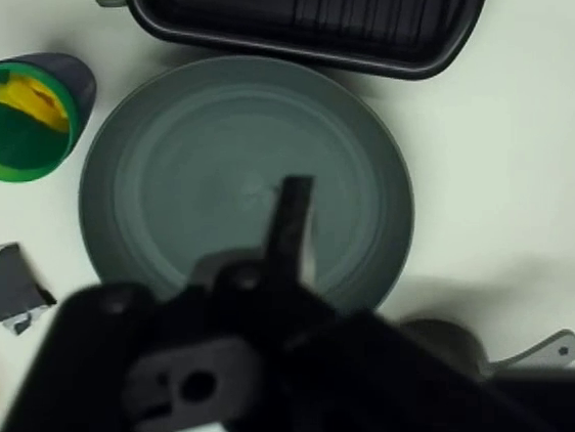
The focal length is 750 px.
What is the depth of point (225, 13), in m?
0.55
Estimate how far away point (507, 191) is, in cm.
61.7
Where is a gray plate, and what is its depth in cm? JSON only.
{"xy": [234, 144], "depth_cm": 58.6}
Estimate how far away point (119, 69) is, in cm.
56.6
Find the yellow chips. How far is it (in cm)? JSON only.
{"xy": [32, 100], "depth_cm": 51.4}
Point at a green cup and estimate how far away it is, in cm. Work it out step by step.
Pixel: (9, 149)
Opposite edges: (12, 57), (32, 180)
Apparent size = sqrt((32 - 12)^2 + (180 - 57)^2) = 125 px
Physical size ≈ 8.3 cm
Distance = focal length * physical size / apparent size = 750 * 8.3 / 125 = 49.8 cm
